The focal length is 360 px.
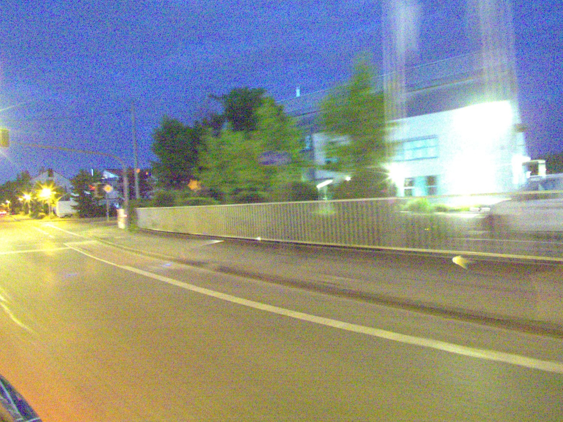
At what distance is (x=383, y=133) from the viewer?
1053 centimetres

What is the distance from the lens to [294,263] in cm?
906

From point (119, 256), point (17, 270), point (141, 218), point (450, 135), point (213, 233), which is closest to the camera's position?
point (17, 270)

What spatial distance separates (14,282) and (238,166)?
10059mm

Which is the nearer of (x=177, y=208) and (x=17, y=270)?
(x=17, y=270)

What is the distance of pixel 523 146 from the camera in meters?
33.9

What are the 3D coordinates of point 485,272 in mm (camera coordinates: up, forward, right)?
(-1132, 6783, 3896)

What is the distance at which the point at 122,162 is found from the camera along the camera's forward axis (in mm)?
24861

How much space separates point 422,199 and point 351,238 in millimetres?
2383

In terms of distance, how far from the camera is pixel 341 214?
10379 mm

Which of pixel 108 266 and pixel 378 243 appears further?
pixel 108 266

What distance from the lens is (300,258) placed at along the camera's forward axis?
9762 mm

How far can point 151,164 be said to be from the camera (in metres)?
27.6

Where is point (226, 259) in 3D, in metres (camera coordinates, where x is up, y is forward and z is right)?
(-1.35, 10.47, -1.58)

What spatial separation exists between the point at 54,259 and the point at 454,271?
42.1 ft

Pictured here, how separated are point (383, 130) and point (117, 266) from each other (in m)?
8.69

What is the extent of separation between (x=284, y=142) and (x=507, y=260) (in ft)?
31.9

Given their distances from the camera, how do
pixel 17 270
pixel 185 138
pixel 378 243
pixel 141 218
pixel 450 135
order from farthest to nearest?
pixel 450 135 → pixel 185 138 → pixel 141 218 → pixel 17 270 → pixel 378 243

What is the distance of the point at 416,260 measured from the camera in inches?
310

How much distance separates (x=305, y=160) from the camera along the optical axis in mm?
14559

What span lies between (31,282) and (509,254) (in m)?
10.6

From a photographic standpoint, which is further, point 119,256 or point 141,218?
point 141,218

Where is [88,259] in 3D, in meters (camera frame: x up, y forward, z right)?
(-1.63, 12.55, -6.64)
